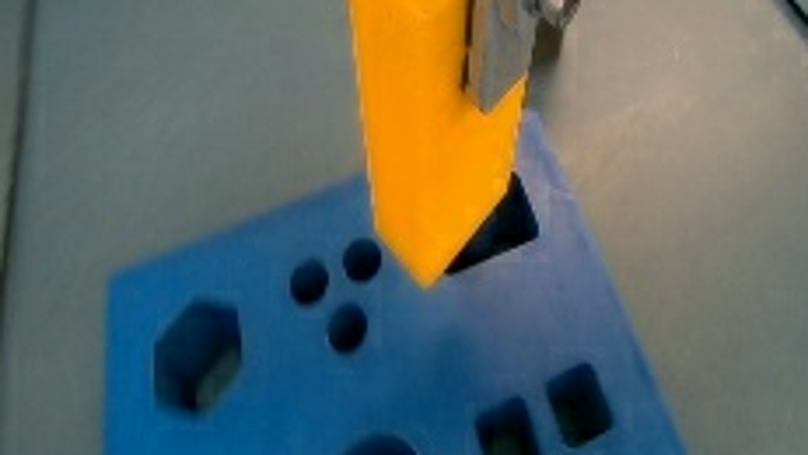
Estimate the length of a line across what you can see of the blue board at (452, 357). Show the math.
True span ≈ 23.7 cm
Edge pixels: (110, 357), (641, 357)
Apparent span = 641 − 110 = 531 px
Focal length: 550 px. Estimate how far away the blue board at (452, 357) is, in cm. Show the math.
Distance = focal length × true span ÷ apparent span = 550 × 23.7 ÷ 531 = 24.5 cm
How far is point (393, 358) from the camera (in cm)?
24.1
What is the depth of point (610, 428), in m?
0.225
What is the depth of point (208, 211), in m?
0.336
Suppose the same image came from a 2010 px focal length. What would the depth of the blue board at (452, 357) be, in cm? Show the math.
Distance = focal length × true span ÷ apparent span = 2010 × 23.7 ÷ 531 = 89.7 cm
